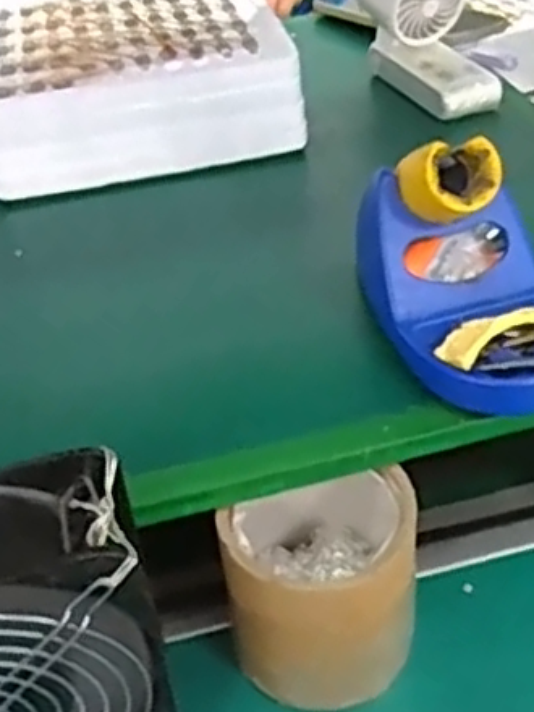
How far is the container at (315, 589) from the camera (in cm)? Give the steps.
Opposite edges: (321, 482), (321, 711)
True size ≈ 10.6 cm
Apparent size = 711 - 482 = 229 px
Focal length ≈ 940 px
Distance = focal length * true size / apparent size = 940 * 10.6 / 229 = 43.5 cm
